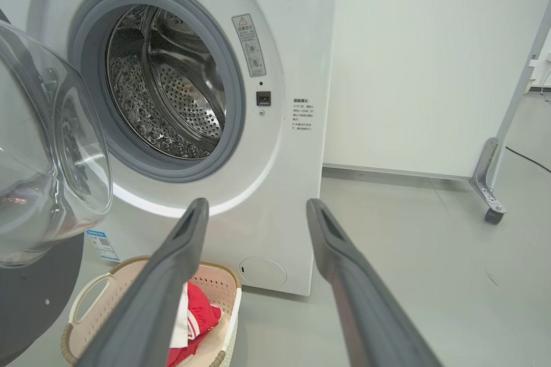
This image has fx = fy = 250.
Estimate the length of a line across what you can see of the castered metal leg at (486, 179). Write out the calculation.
True size: about 24.5 cm
Edges: (483, 148), (491, 223)
Size in pixels = sqrt((491 - 483)^2 + (223 - 148)^2) = 75 px
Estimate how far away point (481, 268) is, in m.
0.624
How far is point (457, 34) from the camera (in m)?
0.666
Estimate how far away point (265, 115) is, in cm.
37.7
